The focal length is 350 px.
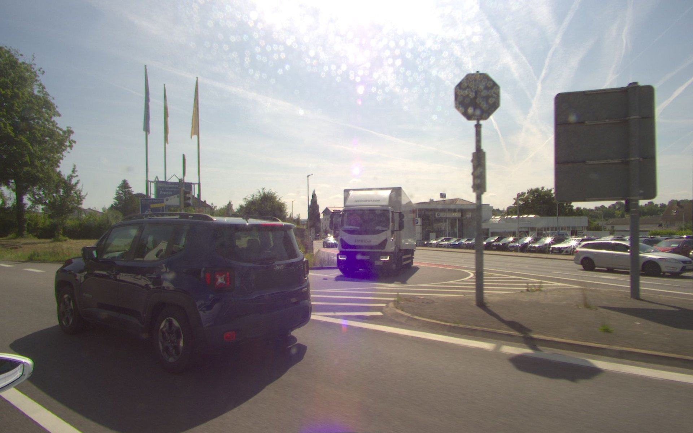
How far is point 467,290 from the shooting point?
10644 mm

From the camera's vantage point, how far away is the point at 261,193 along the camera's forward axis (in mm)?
39963

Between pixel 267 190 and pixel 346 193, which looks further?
pixel 267 190

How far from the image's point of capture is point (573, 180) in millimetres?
9333

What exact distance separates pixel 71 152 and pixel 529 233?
77.0m

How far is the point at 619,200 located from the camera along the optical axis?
9.07m

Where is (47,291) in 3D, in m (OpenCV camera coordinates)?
(-7.02, 1.55, 8.31)

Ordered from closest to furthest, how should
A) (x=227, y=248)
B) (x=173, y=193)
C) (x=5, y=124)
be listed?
(x=227, y=248)
(x=173, y=193)
(x=5, y=124)

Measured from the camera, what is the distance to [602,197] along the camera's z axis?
30.1ft

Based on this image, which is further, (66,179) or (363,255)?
(66,179)

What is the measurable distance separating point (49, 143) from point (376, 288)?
36.7 m

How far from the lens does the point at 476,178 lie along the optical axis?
287 inches

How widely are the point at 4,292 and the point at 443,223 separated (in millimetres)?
65745

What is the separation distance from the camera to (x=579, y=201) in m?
9.33

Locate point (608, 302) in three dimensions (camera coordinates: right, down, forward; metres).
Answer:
(6.23, 1.81, 8.44)

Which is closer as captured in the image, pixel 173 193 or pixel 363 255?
pixel 363 255

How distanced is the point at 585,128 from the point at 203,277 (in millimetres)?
10002

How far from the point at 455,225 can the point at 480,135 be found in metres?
65.8

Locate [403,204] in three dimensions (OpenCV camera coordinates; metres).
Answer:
(2.44, -0.76, 15.24)

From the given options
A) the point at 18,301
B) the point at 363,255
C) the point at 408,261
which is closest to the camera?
the point at 18,301

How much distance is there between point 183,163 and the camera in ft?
51.5

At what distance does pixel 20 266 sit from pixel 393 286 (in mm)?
14160

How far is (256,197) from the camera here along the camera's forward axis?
1554 inches
